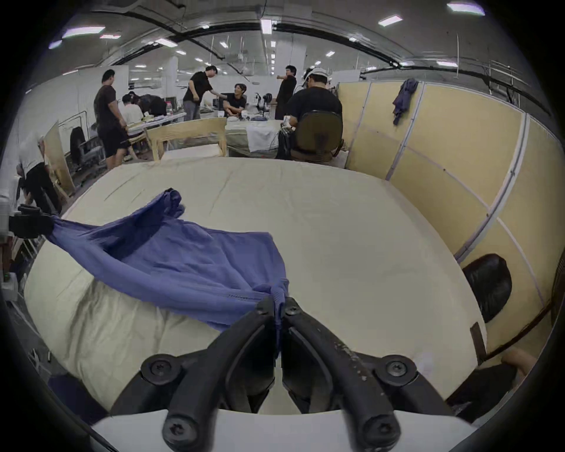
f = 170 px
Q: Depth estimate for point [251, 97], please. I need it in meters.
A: ~5.009 meters
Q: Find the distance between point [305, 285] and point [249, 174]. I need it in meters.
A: ~0.573 meters
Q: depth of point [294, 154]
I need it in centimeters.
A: ~145.8 centimeters
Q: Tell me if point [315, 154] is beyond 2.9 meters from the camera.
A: no
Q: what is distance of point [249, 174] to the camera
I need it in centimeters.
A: ~74.2 centimeters
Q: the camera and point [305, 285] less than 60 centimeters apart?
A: yes
